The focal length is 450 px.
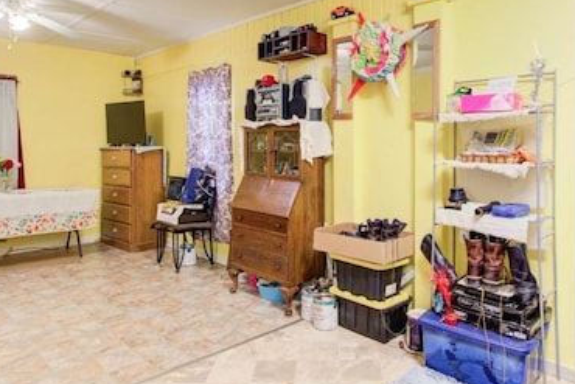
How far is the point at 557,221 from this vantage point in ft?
7.73

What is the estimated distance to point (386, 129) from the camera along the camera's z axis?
3186 millimetres

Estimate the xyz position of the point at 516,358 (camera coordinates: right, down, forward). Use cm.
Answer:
(111, 79, 218)

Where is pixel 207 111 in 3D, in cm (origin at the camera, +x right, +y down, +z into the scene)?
(-85, -90, 498)

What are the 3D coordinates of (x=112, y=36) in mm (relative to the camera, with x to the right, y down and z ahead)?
(-1937, -1759, 5116)

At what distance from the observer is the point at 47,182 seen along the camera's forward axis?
5.82 meters

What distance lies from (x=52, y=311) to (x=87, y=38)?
10.0 ft

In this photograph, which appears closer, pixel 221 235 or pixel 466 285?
pixel 466 285

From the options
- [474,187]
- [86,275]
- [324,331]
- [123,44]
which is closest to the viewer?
[474,187]

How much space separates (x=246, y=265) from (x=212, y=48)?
2.46 m

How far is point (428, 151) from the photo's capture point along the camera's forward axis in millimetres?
2888

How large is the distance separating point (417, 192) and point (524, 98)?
0.92 metres

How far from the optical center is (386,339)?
2.97 metres

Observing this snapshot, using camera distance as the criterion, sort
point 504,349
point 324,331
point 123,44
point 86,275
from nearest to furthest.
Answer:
point 504,349 < point 324,331 < point 86,275 < point 123,44

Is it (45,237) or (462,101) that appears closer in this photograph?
(462,101)

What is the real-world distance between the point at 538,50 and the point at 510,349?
156 centimetres

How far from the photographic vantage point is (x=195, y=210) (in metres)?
4.86

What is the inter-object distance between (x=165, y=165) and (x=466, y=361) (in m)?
4.31

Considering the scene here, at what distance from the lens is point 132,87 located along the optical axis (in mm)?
6226

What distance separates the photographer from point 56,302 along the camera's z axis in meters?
3.95

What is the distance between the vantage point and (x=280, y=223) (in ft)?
11.4

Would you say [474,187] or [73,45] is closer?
[474,187]

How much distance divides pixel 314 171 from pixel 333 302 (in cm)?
98
